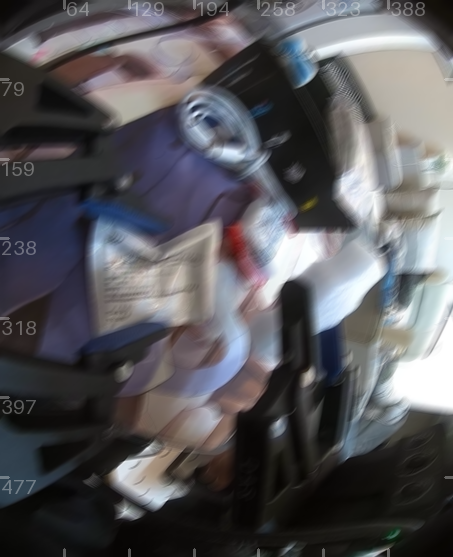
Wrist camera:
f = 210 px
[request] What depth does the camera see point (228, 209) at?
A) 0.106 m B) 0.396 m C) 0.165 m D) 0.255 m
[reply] C
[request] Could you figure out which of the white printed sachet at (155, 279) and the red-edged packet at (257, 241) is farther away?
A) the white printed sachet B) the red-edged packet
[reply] B
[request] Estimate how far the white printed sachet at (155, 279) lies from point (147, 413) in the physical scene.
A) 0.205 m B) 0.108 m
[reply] B
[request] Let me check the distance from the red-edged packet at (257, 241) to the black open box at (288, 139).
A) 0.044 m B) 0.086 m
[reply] B
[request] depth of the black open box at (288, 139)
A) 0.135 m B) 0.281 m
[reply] A
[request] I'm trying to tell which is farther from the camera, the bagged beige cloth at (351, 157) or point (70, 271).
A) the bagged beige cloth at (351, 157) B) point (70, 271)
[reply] A
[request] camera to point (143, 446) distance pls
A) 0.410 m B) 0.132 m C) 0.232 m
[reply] B
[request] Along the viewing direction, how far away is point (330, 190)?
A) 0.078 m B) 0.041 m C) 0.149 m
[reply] C
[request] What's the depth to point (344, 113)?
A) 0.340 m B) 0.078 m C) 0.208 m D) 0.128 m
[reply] D
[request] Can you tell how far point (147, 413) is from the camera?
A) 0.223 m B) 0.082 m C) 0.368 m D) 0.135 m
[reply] D
